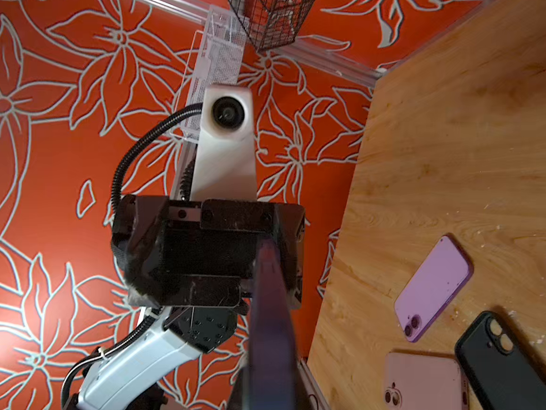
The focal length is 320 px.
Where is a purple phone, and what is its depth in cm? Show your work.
Pixel: (441, 276)
Opposite edges: (401, 327), (461, 250)
Apparent size = √((461 - 401)² + (327 - 250)²) = 98 px
Physical size ≈ 14.5 cm
Distance from the camera = focal length · physical size / apparent size = 320 · 14.5 / 98 = 47.3 cm
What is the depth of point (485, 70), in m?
0.460
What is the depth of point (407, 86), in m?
0.664
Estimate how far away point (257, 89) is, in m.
0.825
